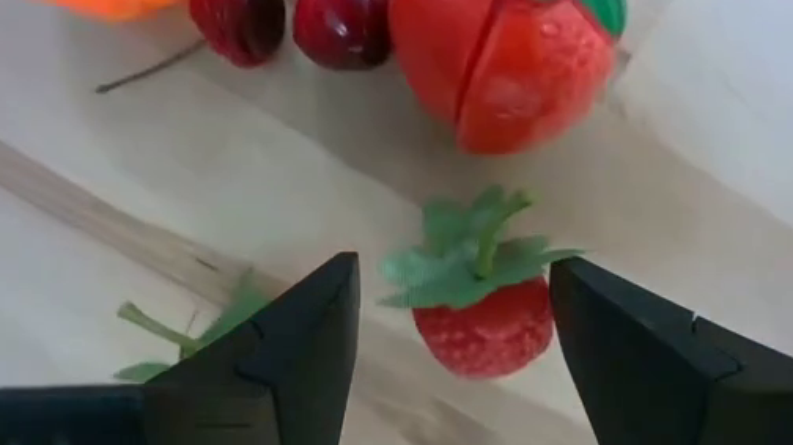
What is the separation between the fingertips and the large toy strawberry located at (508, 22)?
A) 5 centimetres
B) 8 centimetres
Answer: A) 5 centimetres
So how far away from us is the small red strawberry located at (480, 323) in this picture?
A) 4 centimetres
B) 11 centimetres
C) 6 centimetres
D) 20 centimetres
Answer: B) 11 centimetres
